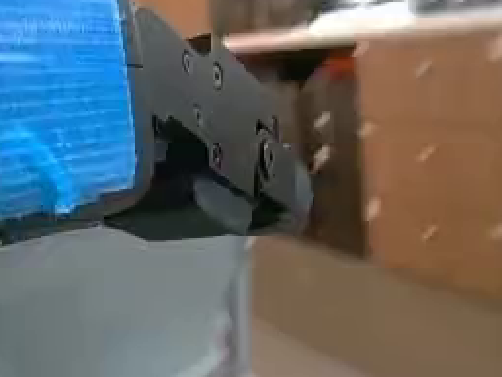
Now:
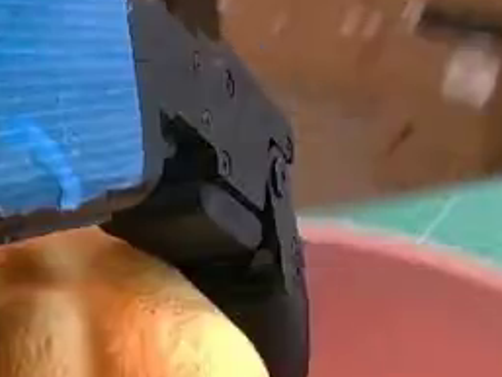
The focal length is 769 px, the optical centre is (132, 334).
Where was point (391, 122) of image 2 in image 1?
out of view
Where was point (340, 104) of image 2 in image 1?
[496, 306]
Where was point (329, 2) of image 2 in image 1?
[477, 215]
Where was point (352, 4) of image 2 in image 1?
[501, 217]
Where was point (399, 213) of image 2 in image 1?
out of view
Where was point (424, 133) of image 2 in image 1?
out of view
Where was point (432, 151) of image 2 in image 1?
out of view
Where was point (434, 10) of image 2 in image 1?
out of view
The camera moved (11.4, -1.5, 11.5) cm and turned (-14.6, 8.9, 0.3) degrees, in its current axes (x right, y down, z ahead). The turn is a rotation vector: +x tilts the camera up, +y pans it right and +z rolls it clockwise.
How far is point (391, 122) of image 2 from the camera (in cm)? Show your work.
Same point in image 1: out of view, so can't triangulate
Depth by eye ≈ 164.6 cm
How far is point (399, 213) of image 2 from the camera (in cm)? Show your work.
Same point in image 1: out of view, so can't triangulate
Depth by eye ≈ 37.4 cm
